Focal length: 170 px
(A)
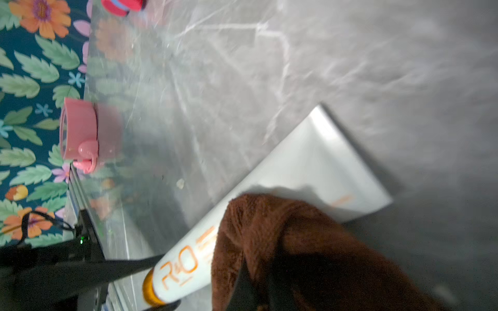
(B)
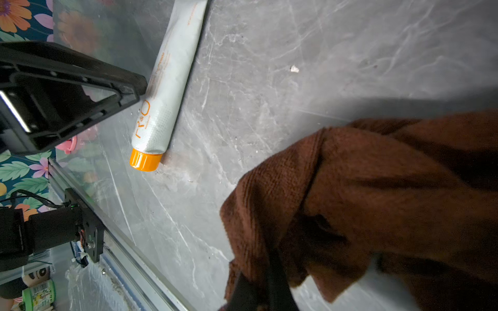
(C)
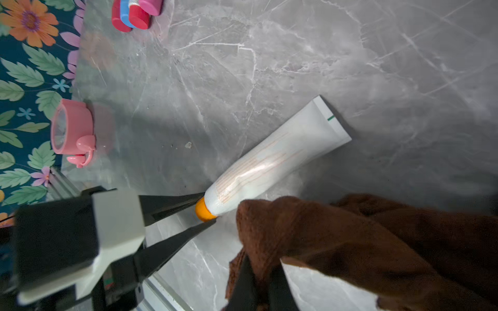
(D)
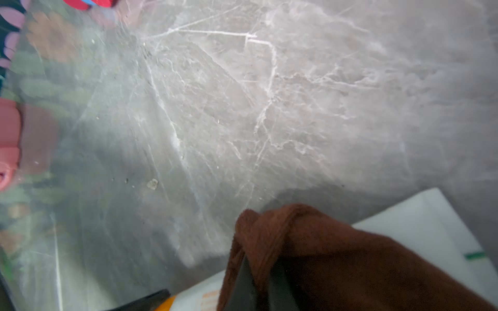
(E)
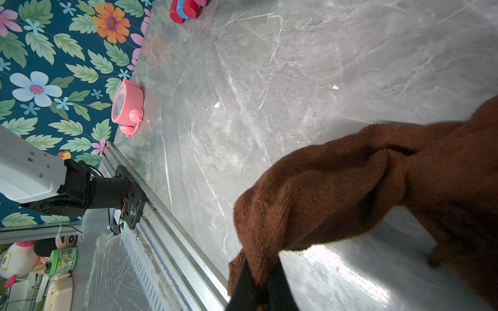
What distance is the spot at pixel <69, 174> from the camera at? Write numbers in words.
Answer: thirty-one centimetres
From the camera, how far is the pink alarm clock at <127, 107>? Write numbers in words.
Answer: forty-five centimetres
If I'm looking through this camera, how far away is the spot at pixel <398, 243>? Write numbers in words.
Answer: twelve centimetres
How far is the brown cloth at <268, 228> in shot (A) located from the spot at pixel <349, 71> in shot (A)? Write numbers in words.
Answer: eight centimetres
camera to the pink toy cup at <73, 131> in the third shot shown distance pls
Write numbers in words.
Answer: thirty-eight centimetres
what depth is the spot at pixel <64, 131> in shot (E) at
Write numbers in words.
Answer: fifty-seven centimetres
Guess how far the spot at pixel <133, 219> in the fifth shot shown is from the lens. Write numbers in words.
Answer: thirty-seven centimetres
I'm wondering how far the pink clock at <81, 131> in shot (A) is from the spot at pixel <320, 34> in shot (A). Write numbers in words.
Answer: forty-six centimetres
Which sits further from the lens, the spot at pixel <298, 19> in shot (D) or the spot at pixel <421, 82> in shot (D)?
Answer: the spot at pixel <298, 19> in shot (D)
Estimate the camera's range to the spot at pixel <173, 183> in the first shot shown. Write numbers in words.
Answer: seventeen centimetres
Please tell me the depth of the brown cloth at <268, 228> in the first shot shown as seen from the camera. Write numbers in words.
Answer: eight centimetres
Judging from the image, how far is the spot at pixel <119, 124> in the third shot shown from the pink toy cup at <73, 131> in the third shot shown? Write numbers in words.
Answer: thirteen centimetres
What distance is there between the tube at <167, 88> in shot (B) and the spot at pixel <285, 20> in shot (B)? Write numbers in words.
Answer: twelve centimetres
